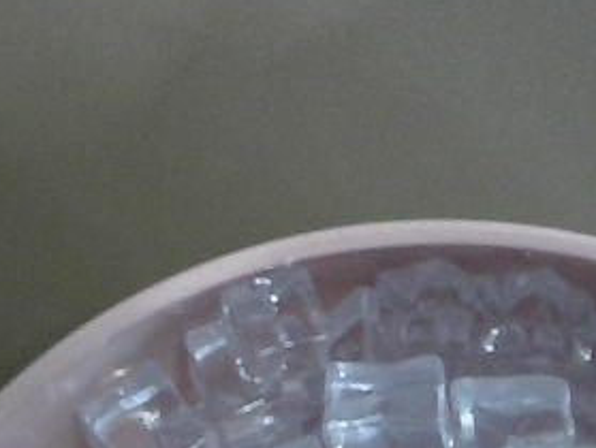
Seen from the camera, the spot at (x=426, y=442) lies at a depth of 19.9 cm.
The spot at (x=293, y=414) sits 20.3 cm from the camera.
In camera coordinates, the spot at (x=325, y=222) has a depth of 25.1 cm.
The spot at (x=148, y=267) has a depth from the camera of 25.2 cm.
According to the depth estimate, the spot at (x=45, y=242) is 25.1 cm from the camera.
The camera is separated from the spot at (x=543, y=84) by 24.6 cm.
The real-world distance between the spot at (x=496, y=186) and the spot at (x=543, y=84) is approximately 2.8 cm.
